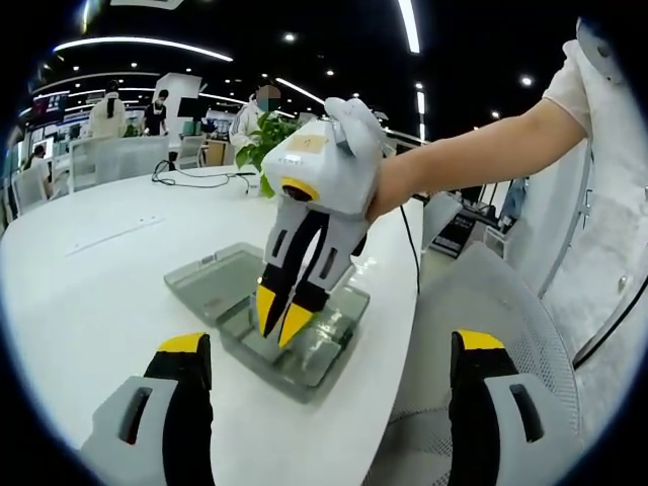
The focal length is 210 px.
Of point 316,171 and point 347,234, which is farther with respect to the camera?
point 347,234

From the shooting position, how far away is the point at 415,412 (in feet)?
0.534

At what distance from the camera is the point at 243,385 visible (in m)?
0.161

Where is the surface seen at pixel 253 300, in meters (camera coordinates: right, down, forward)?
(-0.081, 0.063, 0.215)

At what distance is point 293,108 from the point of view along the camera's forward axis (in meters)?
4.951

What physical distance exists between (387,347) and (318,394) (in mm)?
116

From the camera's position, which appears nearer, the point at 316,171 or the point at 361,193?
the point at 316,171

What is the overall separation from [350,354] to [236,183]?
80.6cm

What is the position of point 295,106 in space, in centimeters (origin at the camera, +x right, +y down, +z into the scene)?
(-91.0, -365.4, 489.3)

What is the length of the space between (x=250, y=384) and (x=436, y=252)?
10.271 ft

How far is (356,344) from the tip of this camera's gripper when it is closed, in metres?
0.152

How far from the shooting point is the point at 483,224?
232.5cm

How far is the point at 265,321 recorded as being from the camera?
0.172m

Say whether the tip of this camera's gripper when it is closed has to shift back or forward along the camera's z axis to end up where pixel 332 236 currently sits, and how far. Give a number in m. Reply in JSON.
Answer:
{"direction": "forward", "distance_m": 0.052}

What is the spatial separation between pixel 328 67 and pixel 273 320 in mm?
4881

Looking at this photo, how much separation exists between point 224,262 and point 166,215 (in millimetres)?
296

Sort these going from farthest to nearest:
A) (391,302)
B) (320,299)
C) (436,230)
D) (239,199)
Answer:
(436,230), (239,199), (391,302), (320,299)

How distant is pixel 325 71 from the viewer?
11.527ft

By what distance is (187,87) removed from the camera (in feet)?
10.319

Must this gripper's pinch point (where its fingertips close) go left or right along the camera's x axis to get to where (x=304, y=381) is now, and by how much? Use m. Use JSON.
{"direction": "left", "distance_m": 0.023}

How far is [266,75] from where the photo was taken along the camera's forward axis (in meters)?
3.758

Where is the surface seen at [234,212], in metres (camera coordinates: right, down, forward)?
(-0.255, -0.081, 0.534)

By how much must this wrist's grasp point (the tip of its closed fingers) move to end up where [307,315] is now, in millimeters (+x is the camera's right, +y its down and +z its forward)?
(-20, -1, 45)

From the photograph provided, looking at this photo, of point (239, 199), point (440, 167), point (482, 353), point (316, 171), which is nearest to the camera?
point (482, 353)

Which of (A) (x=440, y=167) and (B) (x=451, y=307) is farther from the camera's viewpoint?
(B) (x=451, y=307)

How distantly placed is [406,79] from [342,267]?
15.136 feet

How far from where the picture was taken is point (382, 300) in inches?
13.50
